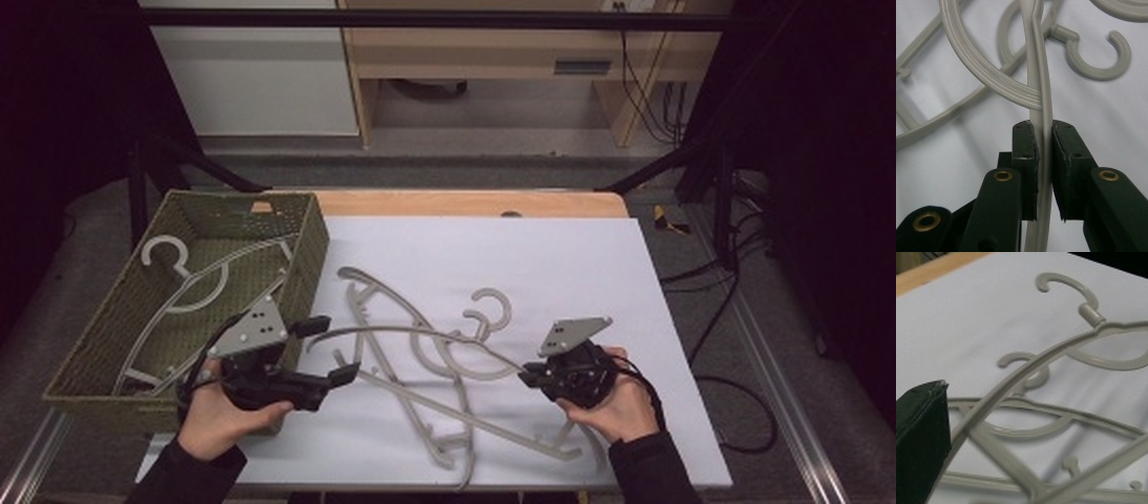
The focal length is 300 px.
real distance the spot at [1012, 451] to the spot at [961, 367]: 133 millimetres.
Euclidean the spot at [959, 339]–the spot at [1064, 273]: 255 millimetres.
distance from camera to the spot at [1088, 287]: 517 millimetres.
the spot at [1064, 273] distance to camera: 550 millimetres.
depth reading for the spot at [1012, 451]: 289 millimetres.
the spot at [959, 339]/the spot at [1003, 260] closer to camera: The spot at [959, 339].
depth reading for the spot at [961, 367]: 371 millimetres.
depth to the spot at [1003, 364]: 372 millimetres.
